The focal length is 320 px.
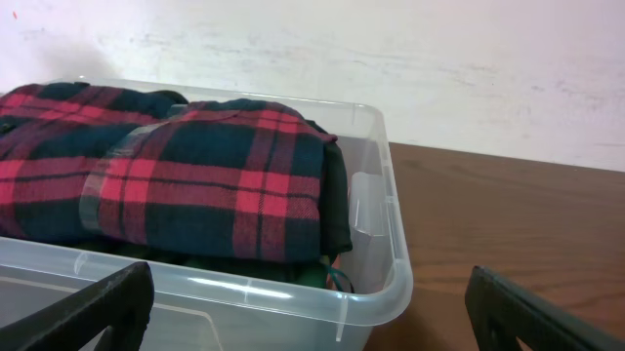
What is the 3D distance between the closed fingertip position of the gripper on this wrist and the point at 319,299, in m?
0.041

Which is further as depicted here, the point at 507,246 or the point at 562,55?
the point at 562,55

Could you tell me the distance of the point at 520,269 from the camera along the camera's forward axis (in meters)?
0.343

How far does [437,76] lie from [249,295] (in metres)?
0.527

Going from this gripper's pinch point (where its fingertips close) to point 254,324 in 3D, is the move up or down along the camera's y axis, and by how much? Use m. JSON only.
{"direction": "down", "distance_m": 0.050}

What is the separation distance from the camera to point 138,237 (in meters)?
0.178

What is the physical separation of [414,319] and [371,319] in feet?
0.584

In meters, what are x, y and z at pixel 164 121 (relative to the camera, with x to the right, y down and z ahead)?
(-0.109, -0.040, 0.236)

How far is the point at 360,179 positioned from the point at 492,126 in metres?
0.411

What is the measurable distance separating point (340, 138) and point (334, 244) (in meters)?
0.196

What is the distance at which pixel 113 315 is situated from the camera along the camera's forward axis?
0.250 ft

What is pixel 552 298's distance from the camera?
12.26 inches

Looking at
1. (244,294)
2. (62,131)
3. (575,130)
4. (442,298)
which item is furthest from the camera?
(575,130)

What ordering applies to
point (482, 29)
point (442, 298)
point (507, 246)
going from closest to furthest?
1. point (442, 298)
2. point (507, 246)
3. point (482, 29)

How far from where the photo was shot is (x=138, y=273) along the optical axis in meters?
0.089

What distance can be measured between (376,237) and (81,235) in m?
0.180

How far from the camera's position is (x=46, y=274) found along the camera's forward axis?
0.147 metres

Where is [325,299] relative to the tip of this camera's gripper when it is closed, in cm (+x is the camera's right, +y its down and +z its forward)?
(0.7, 1.8, 3.7)

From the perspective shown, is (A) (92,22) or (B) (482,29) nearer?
(B) (482,29)

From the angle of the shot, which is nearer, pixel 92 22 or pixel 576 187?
pixel 576 187

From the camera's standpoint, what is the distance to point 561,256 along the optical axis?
36.6cm

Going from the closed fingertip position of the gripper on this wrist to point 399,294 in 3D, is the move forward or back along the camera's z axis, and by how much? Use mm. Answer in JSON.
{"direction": "forward", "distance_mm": 47}

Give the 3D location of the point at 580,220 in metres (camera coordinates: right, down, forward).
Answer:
(0.372, 0.064, 0.431)

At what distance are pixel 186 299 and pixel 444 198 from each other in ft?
1.313

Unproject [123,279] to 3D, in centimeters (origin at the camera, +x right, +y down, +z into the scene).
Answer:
(-5.0, 2.8, 8.4)

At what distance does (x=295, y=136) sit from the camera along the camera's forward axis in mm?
223

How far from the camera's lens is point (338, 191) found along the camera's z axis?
23.6 cm
